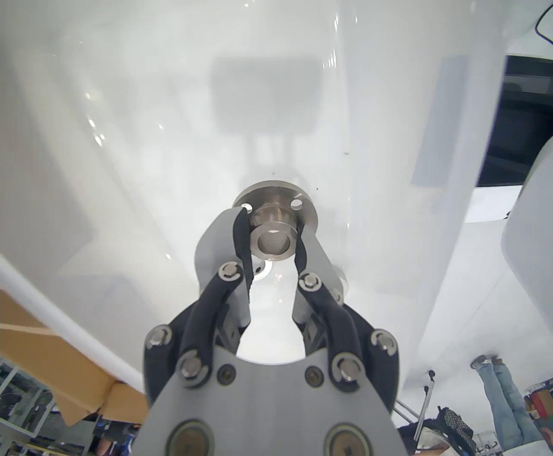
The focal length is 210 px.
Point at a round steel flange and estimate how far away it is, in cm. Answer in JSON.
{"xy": [279, 204], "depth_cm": 13.5}
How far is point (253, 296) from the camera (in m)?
0.236
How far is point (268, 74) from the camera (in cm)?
12.2
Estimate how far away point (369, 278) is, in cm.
21.4
